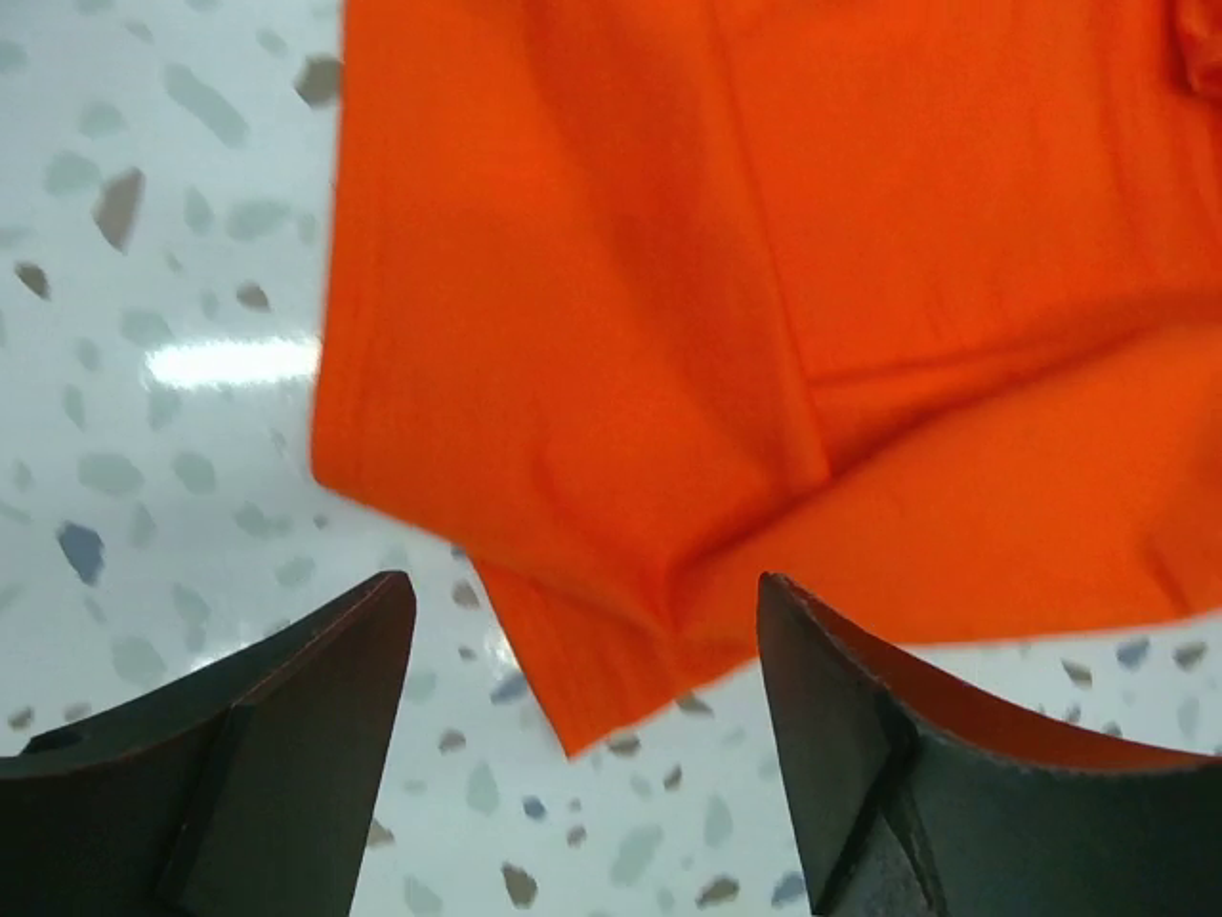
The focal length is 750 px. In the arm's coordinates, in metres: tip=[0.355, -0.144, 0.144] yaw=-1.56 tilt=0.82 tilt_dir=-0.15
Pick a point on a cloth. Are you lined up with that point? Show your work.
Cloth: at (833, 295)
Where the gripper would land, going straight down: (535, 519)
Error right in the picture ≈ 0.119 m
Error up in the picture ≈ 0.088 m
Picture right, in the arm's axes = (cos(yaw), sin(yaw)) = (cos(-1.56), sin(-1.56)) = (0.011, -1.000)
Picture up, in the arm's axes = (-sin(yaw), cos(yaw)) = (1.000, 0.011)
Move = error right * picture right + error up * picture up = 0.119 * (0.011, -1.000) + 0.088 * (1.000, 0.011) = (0.089, -0.118) m
Target = tip + move = (0.355, -0.144) + (0.089, -0.118) = (0.444, -0.262) m
Length of the move = sqrt(0.089^2 + (-0.118)^2) = 0.148 m
Lined up (within 0.02 m)? 0.148 >= 0.02, so no
